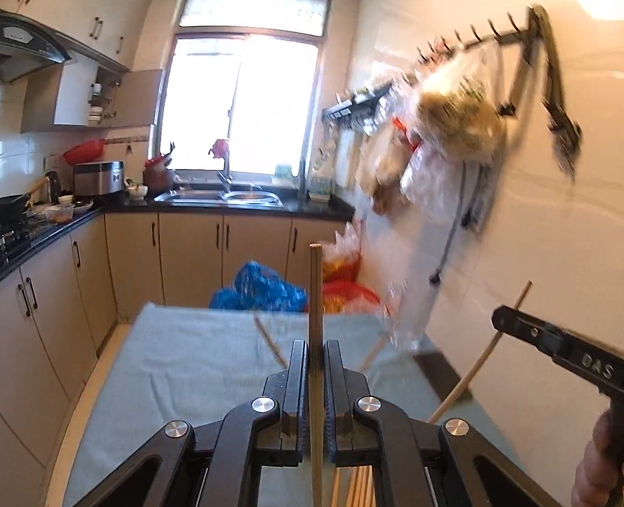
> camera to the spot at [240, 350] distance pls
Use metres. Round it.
0.5
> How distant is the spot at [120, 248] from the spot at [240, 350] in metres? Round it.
1.3
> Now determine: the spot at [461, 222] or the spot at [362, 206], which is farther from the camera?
spot at [362, 206]
